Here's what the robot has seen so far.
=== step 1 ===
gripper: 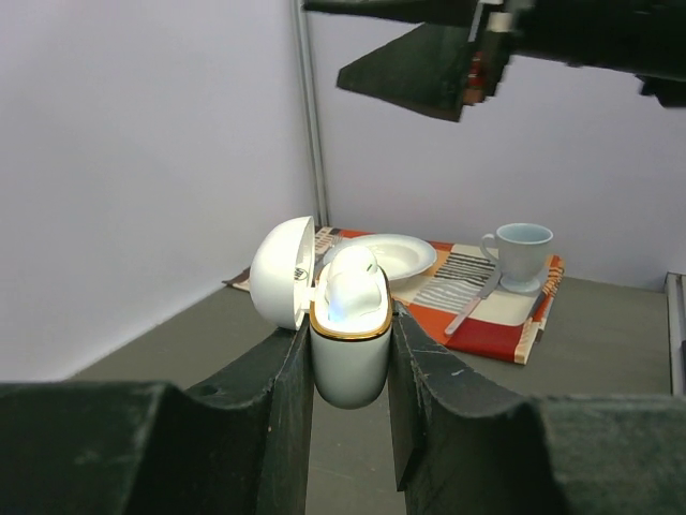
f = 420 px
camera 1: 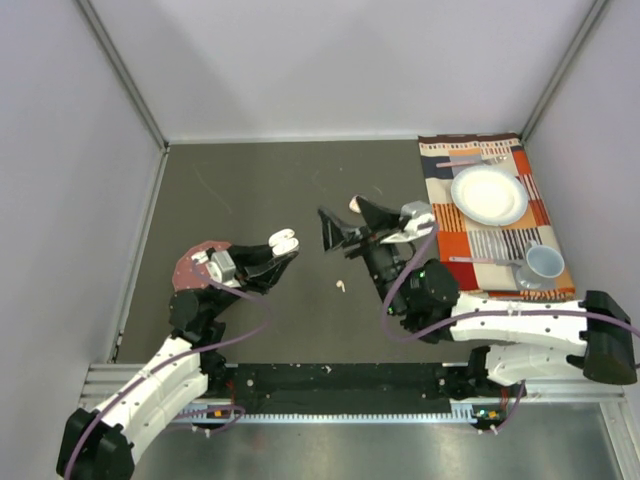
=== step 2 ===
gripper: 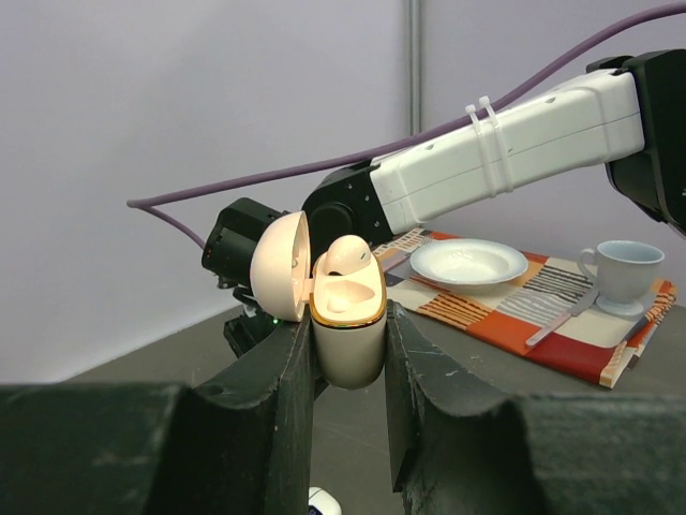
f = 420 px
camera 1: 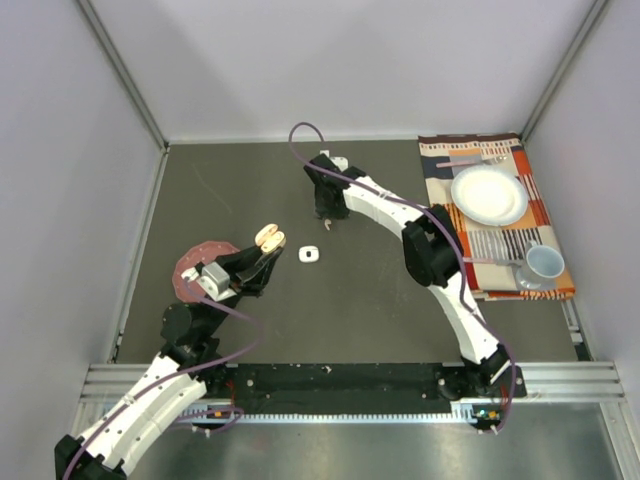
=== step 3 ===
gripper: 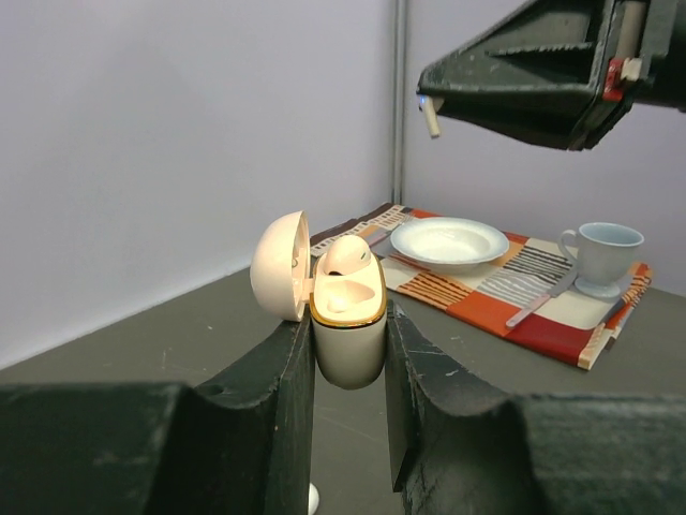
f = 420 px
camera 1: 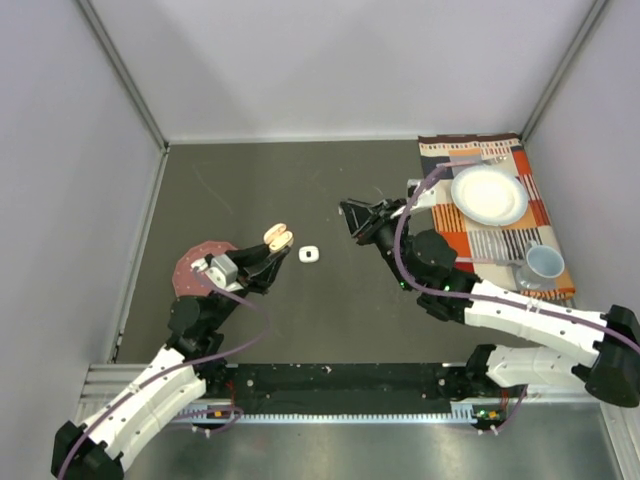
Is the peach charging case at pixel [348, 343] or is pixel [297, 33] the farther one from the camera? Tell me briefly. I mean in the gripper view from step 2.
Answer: It would be pixel [297, 33].
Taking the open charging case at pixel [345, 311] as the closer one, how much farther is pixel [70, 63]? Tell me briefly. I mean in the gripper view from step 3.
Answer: It's 0.406m deeper.
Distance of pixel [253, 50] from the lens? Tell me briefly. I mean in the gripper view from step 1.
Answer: Pixel [253, 50] sits about 0.819m away.
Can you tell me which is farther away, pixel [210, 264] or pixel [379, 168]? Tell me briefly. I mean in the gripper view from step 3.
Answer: Farther: pixel [379, 168]
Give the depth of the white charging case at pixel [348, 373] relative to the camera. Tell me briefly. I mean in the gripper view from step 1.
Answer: Approximately 0.110m.
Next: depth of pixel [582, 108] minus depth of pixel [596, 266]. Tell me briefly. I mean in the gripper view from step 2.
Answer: Just about -0.387m.
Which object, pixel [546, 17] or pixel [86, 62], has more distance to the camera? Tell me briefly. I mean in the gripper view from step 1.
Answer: I think pixel [86, 62].
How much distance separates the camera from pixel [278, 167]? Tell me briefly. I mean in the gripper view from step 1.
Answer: 0.926m or so.
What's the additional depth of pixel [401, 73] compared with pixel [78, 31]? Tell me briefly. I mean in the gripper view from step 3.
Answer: 0.417m.
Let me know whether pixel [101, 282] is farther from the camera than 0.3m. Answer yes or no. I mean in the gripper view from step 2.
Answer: Yes.
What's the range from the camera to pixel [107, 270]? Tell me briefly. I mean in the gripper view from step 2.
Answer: It's about 0.624m away.
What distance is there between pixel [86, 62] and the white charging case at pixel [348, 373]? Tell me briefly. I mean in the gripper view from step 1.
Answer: Looks like 0.667m.
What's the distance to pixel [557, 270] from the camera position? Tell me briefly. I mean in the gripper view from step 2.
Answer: Somewhere near 0.773m.
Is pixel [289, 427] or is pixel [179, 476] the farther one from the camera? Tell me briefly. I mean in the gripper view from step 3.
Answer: Pixel [289, 427] is deeper.
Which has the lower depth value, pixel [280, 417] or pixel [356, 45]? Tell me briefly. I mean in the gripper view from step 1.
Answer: pixel [280, 417]
